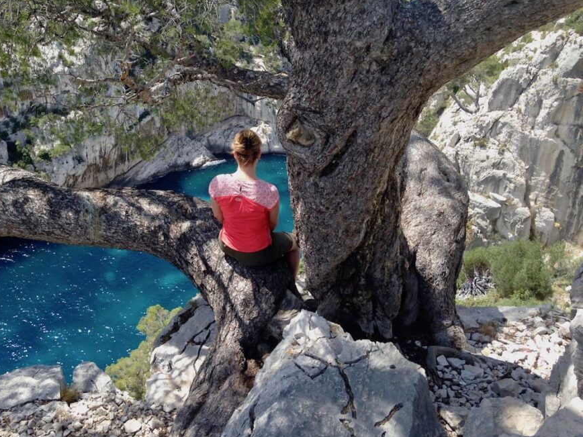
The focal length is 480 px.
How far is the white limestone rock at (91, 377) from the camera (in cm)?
394.3
